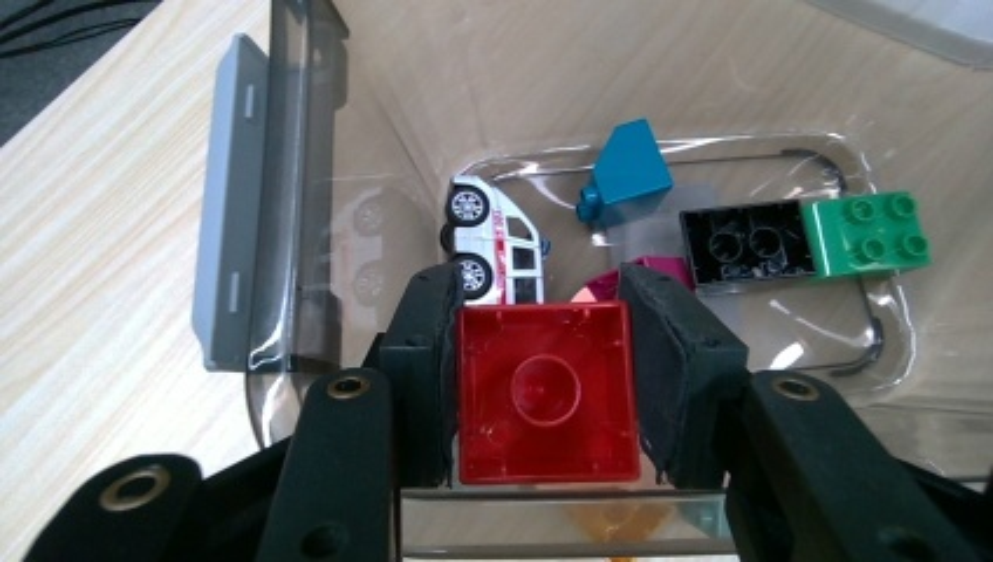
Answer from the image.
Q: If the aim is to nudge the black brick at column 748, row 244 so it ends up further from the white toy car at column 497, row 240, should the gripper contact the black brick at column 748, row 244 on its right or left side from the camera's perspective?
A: left
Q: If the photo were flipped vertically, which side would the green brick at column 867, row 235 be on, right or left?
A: right
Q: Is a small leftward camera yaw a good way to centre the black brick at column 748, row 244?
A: no
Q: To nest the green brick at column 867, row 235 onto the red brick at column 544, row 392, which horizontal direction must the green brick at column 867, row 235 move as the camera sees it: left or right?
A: left
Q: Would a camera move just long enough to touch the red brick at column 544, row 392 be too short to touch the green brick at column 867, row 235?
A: yes
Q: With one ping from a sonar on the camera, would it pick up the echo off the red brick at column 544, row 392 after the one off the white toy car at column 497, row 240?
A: no
